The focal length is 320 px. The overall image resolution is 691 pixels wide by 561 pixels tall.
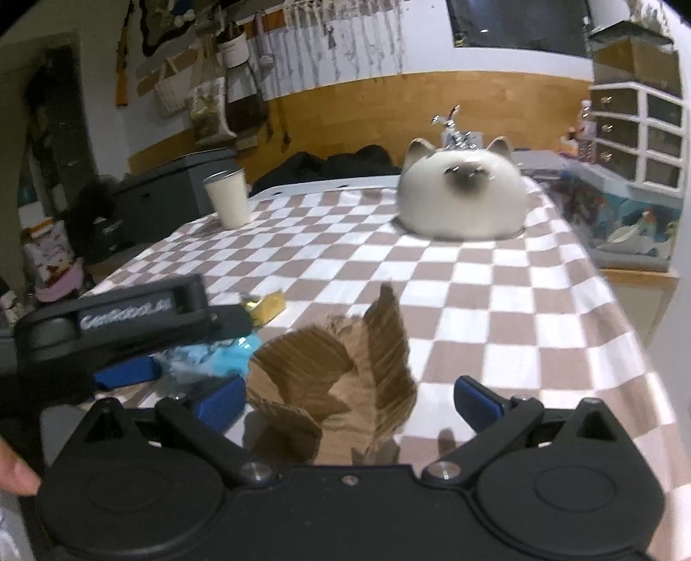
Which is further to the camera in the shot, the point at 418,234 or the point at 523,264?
the point at 418,234

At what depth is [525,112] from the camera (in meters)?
1.010

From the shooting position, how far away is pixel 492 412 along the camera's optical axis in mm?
94

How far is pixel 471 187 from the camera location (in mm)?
334

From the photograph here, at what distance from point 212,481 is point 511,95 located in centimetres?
144.4

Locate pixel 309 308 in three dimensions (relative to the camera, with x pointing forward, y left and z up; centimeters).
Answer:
(28.7, 3.9, -0.8)

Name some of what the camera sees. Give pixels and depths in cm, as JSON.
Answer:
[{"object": "small yellow wrapper", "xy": [266, 304], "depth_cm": 28.1}]

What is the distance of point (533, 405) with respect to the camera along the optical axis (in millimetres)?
80

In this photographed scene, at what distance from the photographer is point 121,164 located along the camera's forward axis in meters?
1.674

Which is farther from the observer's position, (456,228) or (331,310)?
(456,228)

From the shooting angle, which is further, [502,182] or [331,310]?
[502,182]

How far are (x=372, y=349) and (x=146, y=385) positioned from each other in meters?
0.197

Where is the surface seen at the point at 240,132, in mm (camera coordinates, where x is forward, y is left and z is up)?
(1377, 558, 829)

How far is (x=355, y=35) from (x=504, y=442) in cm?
152.8

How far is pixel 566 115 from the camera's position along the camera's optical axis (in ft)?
3.094

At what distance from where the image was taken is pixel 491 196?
1.095 ft

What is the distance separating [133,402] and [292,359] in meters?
0.165

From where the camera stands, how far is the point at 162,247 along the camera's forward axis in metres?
0.553
